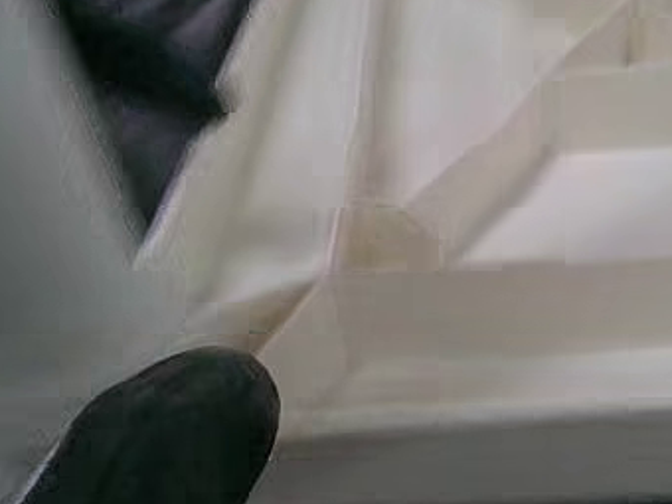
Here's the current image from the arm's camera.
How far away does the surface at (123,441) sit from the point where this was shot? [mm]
72 mm.
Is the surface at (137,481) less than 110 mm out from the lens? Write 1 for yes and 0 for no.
1
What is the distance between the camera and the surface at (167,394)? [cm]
8.1 cm.
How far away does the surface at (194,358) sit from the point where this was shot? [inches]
3.6 in.
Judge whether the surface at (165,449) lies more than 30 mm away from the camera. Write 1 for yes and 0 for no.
1
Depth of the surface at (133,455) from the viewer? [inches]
2.8 in.
